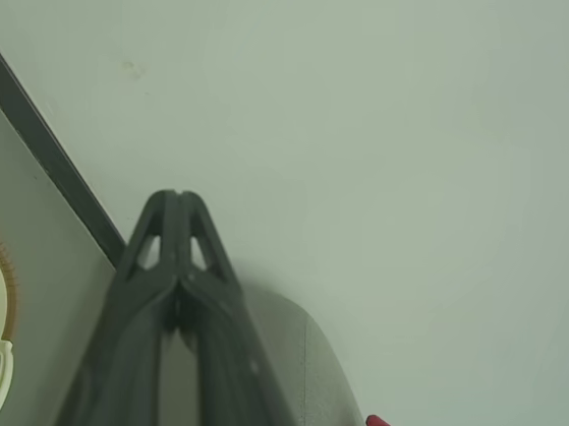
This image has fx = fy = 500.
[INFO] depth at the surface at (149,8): 20.9 in
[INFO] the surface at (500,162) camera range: 26.4 in
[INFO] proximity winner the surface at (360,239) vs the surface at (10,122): the surface at (10,122)
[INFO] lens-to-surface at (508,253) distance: 30.3 in
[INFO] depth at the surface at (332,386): 30.1 in
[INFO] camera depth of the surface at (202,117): 24.8 in
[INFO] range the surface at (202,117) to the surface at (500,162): 14.6 in
